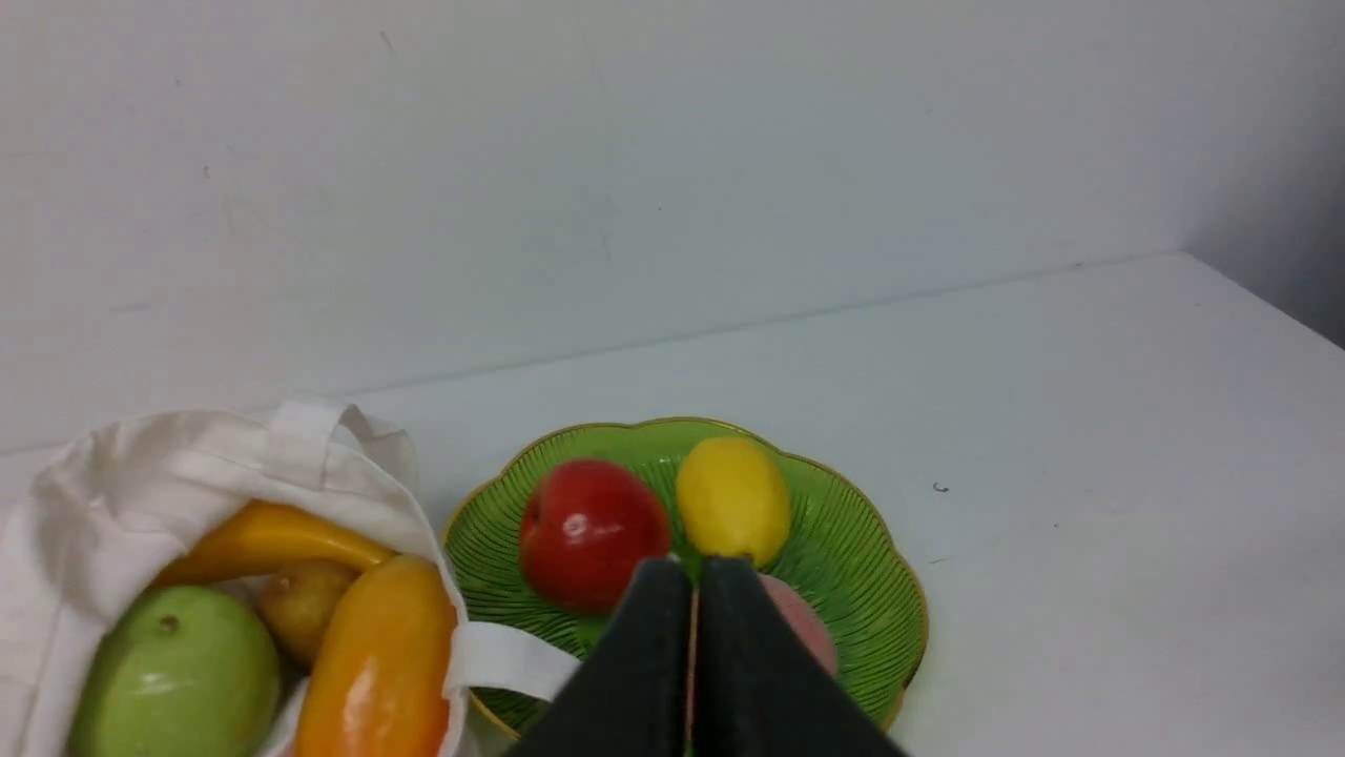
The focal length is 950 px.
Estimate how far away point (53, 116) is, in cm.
48.7
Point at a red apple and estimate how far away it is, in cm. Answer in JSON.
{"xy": [590, 532], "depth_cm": 45.8}
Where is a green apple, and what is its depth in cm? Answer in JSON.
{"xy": [180, 674], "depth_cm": 36.2}
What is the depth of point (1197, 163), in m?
0.897
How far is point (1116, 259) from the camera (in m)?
0.938
